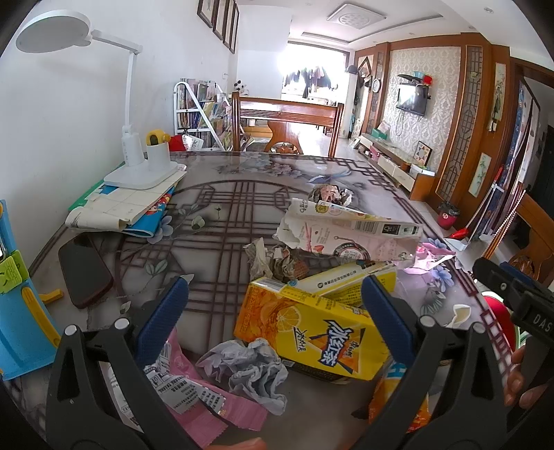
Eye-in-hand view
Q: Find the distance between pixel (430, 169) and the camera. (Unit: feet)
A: 7.5 ft
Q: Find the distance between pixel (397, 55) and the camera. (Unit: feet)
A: 8.3 ft
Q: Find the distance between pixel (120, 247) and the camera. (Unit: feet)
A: 1.0 ft
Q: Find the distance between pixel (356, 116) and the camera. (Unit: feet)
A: 14.2 ft
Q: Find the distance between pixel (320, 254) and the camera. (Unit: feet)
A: 0.7 ft
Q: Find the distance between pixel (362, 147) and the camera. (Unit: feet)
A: 12.0 ft
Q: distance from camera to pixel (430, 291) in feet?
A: 0.9 ft
